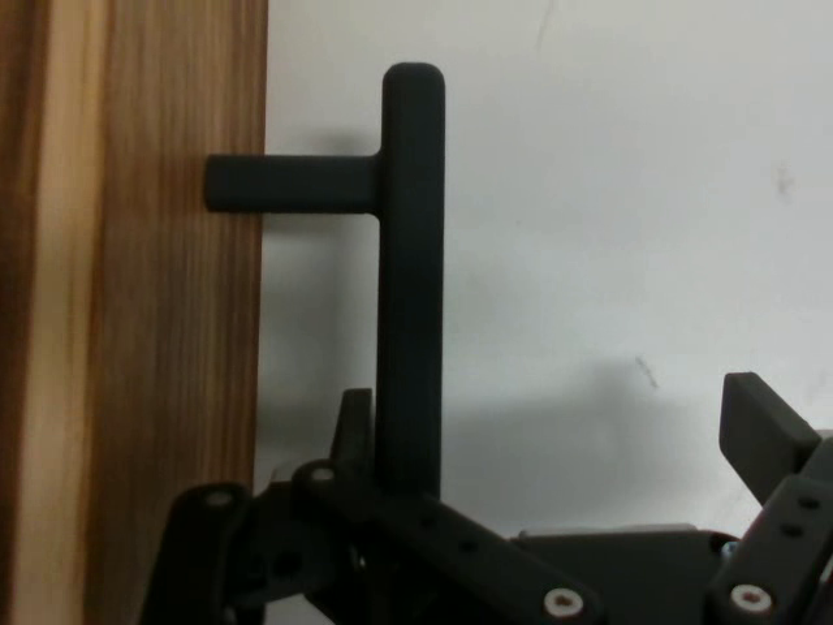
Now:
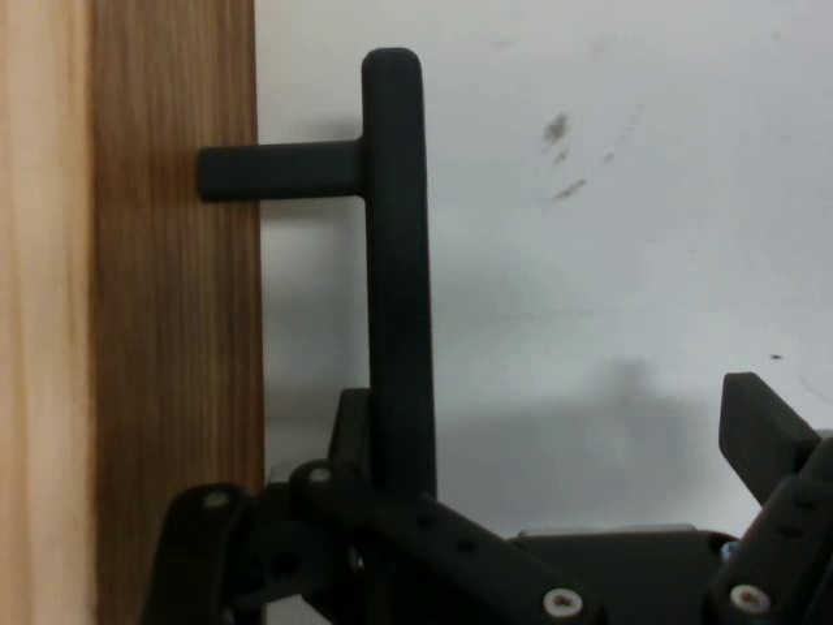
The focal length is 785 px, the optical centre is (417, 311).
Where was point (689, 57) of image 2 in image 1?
out of view
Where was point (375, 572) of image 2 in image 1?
on the gripper
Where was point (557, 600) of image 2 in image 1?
on the gripper
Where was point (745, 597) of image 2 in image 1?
on the gripper
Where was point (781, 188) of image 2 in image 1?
out of view
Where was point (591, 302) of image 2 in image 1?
out of view
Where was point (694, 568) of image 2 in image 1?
on the gripper
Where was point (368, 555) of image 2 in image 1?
on the gripper
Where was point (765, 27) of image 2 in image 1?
out of view
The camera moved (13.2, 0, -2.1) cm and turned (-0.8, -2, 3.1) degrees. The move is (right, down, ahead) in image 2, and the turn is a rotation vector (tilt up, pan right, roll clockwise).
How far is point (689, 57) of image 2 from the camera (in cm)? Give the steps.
Match in image 1: out of view, so can't triangulate
Depth ≈ 24.6 cm
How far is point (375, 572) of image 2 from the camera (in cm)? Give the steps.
Match in image 1: it moves with the camera, so can't triangulate
Depth ≈ 11.8 cm
